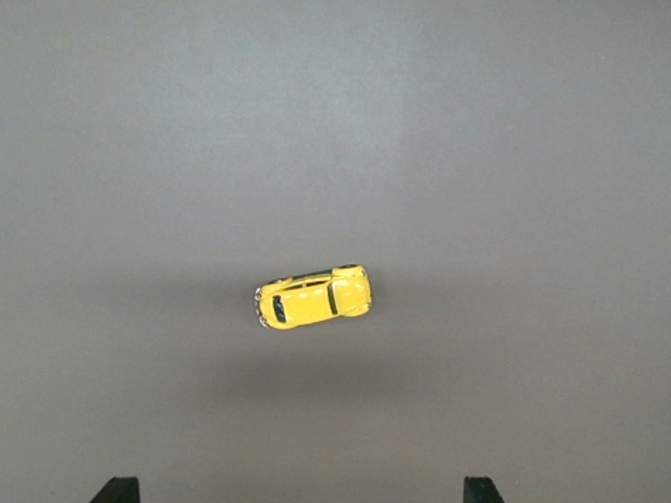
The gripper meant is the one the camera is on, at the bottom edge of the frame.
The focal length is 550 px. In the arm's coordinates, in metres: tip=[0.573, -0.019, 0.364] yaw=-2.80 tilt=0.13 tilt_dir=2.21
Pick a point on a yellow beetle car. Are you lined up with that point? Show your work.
Yellow beetle car: at (312, 297)
Going straight down, the gripper lands at: (311, 264)
Offset right in the picture ≈ 0.001 m
Offset up in the picture ≈ -0.024 m
Picture right, in the arm's axes = (cos(yaw), sin(yaw)) = (cos(-2.80), sin(-2.80)) = (-0.942, -0.335)
Picture up, in the arm's axes = (-sin(yaw), cos(yaw)) = (0.335, -0.942)
Move = offset right · picture right + offset up · picture up = 0.001 · (-0.942, -0.335) + (-0.024) · (0.335, -0.942) = (-0.009, 0.022) m
New position = tip + move = (0.573, -0.019) + (-0.009, 0.022) = (0.564, 0.003) m
Distance to move = √((-0.009)² + 0.022²) = 0.024 m
Lined up (within 0.02 m)? 0.024 ≥ 0.02, so no
